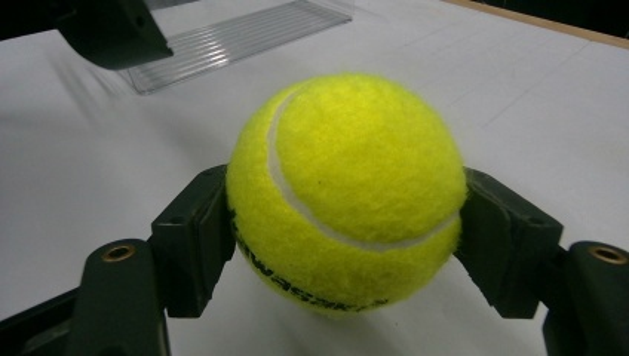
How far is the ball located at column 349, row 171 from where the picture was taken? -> 2.2 in
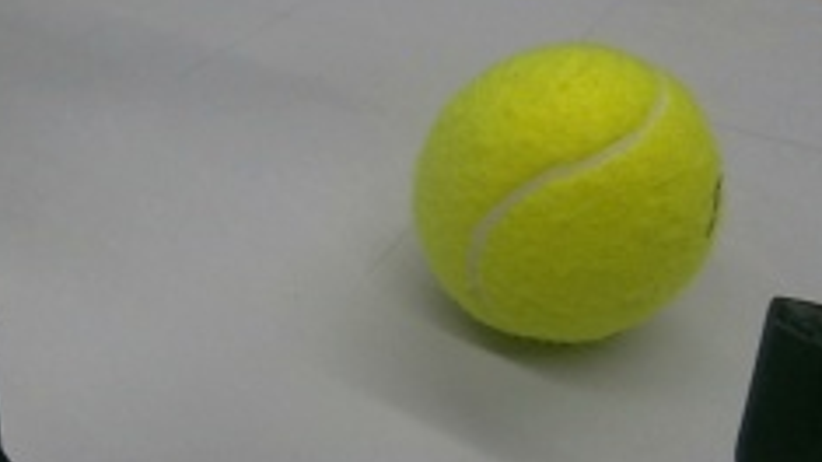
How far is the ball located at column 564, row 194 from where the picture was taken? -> 5.6 in
